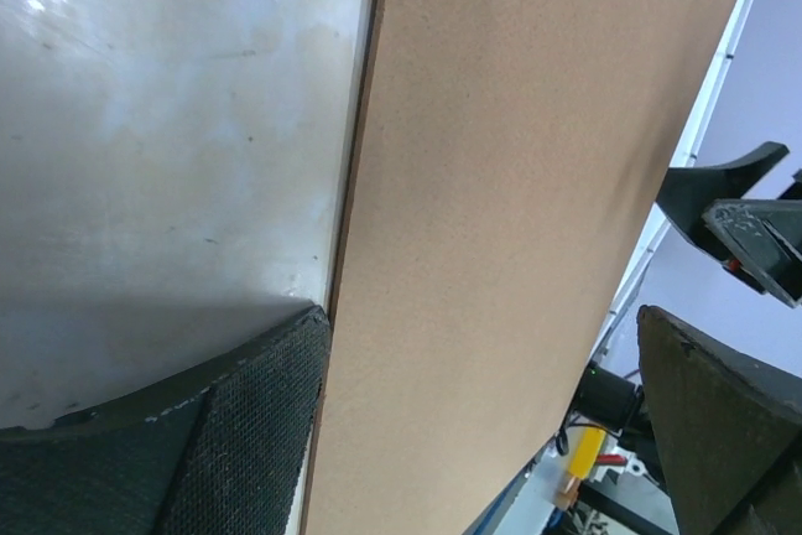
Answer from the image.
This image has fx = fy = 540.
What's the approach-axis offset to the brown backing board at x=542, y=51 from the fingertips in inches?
The remaining forward travel before the fingers are even with the brown backing board is 3.7 in.
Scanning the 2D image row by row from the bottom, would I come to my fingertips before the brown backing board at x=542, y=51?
Yes.
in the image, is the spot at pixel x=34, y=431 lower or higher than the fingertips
The spot at pixel x=34, y=431 is lower in the image.
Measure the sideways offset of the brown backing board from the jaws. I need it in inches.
In the left-right direction, the brown backing board is displaced from the claw by 0.9 in right.
